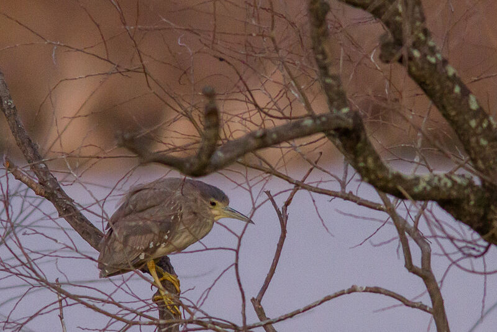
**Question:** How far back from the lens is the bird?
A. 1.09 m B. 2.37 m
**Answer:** B

